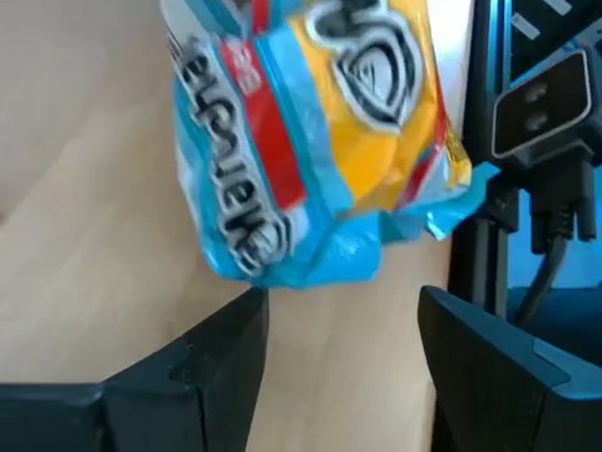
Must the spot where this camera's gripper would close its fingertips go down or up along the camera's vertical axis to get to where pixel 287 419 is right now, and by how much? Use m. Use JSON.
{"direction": "down", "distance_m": 0.037}

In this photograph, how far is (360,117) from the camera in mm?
81

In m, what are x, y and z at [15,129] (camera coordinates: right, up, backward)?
(-0.080, 0.027, -0.113)

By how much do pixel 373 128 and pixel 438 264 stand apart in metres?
0.104

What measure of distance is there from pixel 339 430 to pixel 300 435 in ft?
0.044

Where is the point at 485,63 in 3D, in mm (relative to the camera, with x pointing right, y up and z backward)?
(109, 96, -238)

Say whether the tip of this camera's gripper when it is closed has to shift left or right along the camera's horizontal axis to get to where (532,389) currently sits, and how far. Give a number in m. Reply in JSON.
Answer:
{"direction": "right", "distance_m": 0.024}

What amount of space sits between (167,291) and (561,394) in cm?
9.6

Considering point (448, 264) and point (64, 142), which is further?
point (448, 264)

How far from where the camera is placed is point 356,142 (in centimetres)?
8.2

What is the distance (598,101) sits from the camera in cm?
15.5

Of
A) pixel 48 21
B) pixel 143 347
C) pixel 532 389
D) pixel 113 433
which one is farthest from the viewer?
pixel 48 21

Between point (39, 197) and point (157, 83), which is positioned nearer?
point (39, 197)

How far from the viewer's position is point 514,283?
17.1cm

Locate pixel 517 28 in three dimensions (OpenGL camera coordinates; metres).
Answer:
(0.292, 0.266, -0.543)

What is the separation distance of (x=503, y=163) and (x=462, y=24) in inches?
4.83

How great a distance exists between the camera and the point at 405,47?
0.081 meters

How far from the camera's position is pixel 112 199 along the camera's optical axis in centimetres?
11.9

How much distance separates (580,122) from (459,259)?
0.229ft

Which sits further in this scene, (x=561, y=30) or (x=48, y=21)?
(x=561, y=30)

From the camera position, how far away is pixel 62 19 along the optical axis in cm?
13.1

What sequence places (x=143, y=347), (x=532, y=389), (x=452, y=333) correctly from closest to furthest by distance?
(x=532, y=389) → (x=452, y=333) → (x=143, y=347)

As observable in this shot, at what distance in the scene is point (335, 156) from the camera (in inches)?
3.24

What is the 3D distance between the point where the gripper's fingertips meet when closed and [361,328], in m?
0.037

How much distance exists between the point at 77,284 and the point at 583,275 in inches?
78.31

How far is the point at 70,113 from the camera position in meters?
0.122

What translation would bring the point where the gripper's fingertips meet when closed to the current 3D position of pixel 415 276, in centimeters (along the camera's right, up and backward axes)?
(3.5, 0.0, -5.2)
